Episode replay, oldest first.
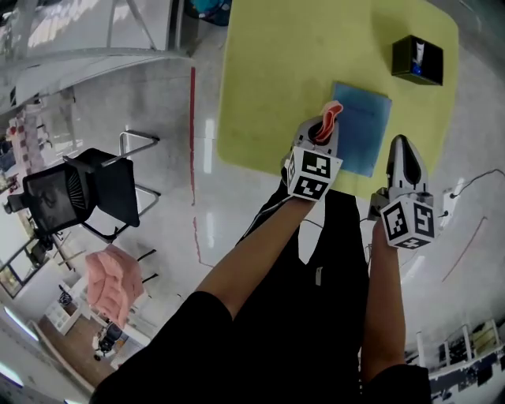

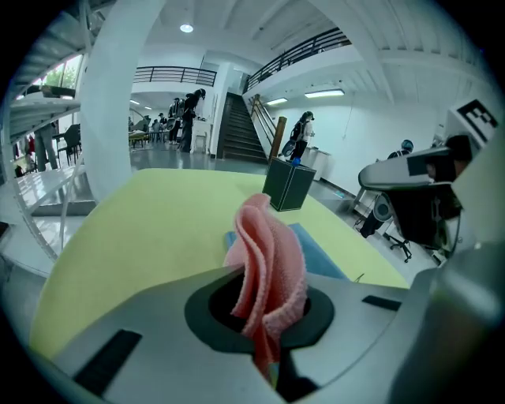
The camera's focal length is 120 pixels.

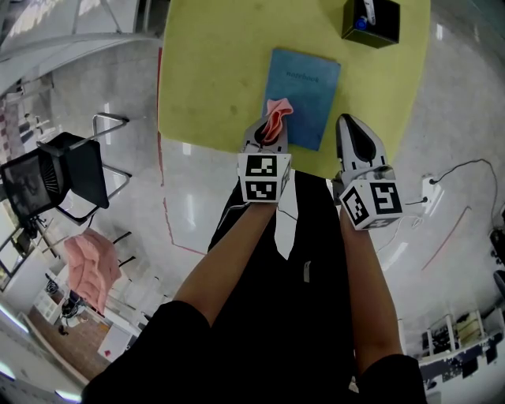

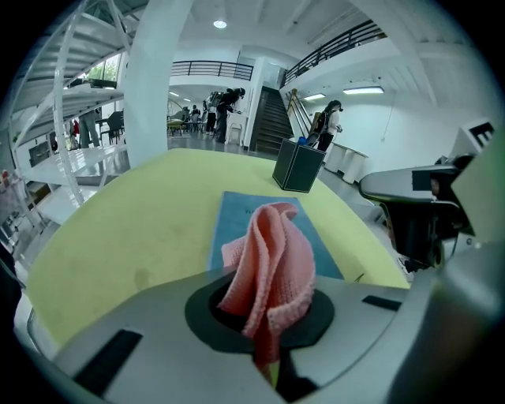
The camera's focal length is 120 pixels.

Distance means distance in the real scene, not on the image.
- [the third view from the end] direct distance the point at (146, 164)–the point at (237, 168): 1.5m.
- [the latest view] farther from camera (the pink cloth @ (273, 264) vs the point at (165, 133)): The point at (165, 133).
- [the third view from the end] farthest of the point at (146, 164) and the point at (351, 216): The point at (351, 216).
